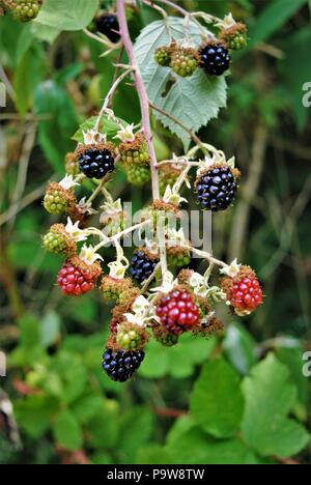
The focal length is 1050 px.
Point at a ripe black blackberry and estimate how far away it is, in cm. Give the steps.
Position in the image: (217, 188)
Opposite edges: (205, 209), (228, 166)
Size in the image = sqrt((228 - 205)^2 + (209 - 166)^2) = 49 px
Actual size ≈ 1.9 cm
Depth = focal length * actual size / size in the image = 1050 * 1.9 / 49 = 40.7 cm
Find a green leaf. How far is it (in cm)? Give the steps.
Position in the image: (182, 90)
Opposite edges: (151, 23), (200, 126)
Size in the image = sqrt((200 - 151)^2 + (126 - 23)^2) = 114 px
Actual size ≈ 5.2 cm
Depth = focal length * actual size / size in the image = 1050 * 5.2 / 114 = 47.9 cm
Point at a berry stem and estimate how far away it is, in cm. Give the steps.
Position in the image: (110, 96)
Opposite edges: (94, 129), (130, 67)
Size in the image = sqrt((130 - 94)^2 + (129 - 67)^2) = 72 px
Actual size ≈ 2.8 cm
Depth = focal length * actual size / size in the image = 1050 * 2.8 / 72 = 40.8 cm
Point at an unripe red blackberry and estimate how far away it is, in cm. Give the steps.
Position in the image: (177, 311)
Opposite edges: (173, 289), (181, 333)
Size in the image = sqrt((181 - 173)^2 + (333 - 289)^2) = 45 px
Actual size ≈ 1.6 cm
Depth = focal length * actual size / size in the image = 1050 * 1.6 / 45 = 37.3 cm
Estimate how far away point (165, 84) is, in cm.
47.2
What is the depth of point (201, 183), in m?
0.412
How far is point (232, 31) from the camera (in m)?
0.464
